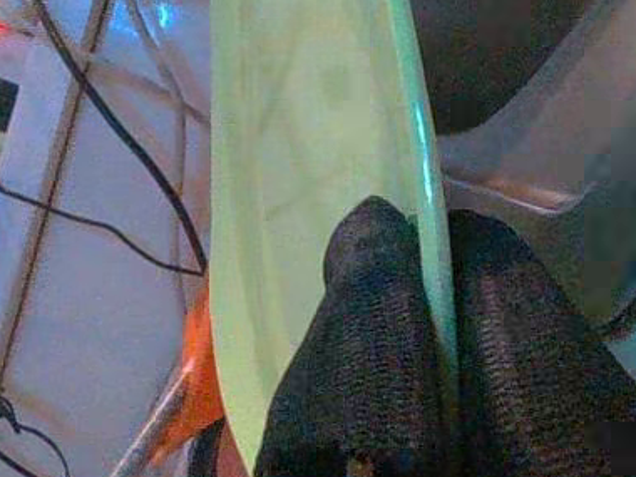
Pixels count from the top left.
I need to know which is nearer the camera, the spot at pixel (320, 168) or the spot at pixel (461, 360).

the spot at pixel (461, 360)

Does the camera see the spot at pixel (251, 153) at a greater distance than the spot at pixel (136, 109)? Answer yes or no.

no

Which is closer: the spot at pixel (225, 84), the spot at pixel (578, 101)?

the spot at pixel (578, 101)

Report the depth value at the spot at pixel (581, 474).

about 0.057 meters

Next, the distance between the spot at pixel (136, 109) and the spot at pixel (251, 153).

about 0.375 meters

